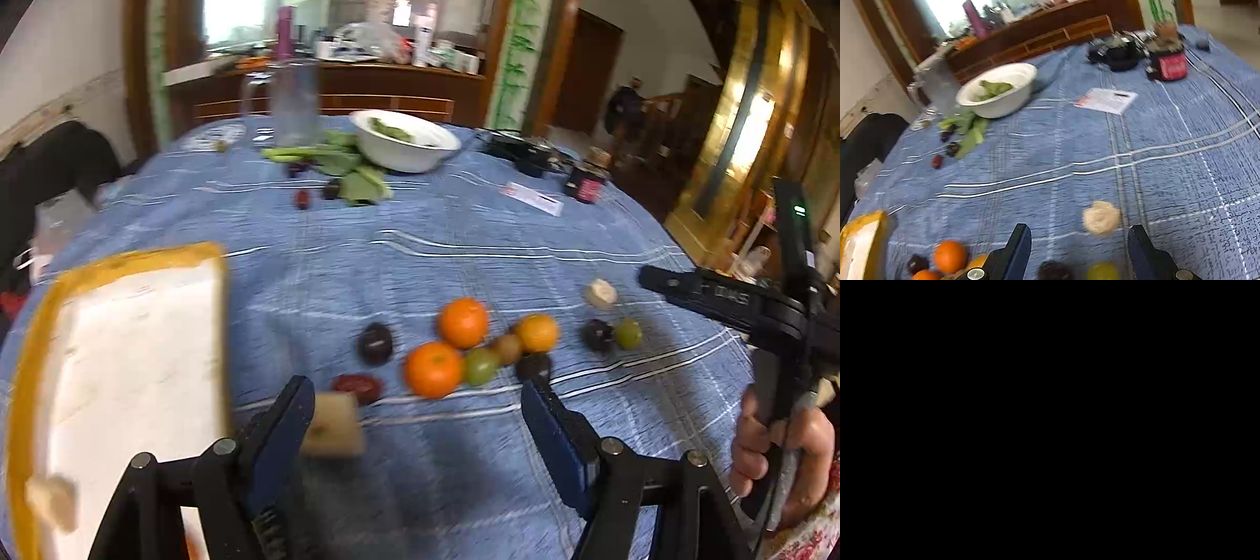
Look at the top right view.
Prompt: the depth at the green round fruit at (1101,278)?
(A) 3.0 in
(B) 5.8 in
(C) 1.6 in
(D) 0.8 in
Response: (B) 5.8 in

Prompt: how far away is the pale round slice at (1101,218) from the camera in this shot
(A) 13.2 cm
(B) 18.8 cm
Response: (B) 18.8 cm

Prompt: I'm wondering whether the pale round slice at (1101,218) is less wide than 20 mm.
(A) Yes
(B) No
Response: (B) No

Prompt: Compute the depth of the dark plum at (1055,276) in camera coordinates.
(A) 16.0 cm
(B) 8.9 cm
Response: (A) 16.0 cm

